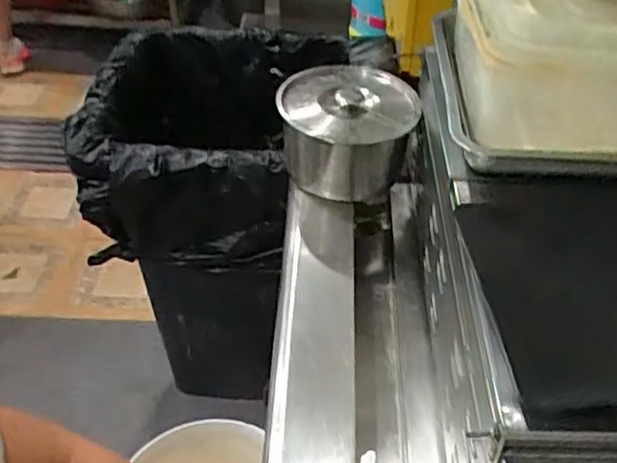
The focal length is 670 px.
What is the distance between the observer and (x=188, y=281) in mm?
1246

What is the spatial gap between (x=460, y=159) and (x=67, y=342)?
1.346m

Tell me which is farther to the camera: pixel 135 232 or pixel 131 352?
pixel 131 352

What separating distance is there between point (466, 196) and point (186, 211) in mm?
577

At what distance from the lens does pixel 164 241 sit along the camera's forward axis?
1155 millimetres

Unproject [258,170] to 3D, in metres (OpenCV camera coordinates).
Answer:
(-0.075, -0.092, 1.022)

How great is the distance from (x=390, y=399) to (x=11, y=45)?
2446mm

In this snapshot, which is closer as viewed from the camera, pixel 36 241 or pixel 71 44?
pixel 36 241

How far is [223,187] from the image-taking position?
1.046m

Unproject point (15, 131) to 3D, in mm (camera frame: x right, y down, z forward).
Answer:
(-908, -309, 2135)

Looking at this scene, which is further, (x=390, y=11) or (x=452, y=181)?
(x=390, y=11)

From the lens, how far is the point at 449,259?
0.633 meters

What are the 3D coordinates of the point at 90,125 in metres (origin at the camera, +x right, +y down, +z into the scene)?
(-0.344, -0.167, 1.082)

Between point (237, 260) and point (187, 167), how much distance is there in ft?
0.728

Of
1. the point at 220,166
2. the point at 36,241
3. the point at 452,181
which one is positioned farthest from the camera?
the point at 36,241

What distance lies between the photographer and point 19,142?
83.18 inches

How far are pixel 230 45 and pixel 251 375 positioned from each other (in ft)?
2.360

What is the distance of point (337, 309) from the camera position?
70.6 cm

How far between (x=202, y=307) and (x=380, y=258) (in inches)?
18.29

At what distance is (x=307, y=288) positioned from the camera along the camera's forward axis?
73.4 centimetres

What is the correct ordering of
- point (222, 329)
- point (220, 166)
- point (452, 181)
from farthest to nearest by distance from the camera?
point (222, 329) > point (220, 166) > point (452, 181)

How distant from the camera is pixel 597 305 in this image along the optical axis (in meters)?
0.492

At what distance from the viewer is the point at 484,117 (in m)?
0.578
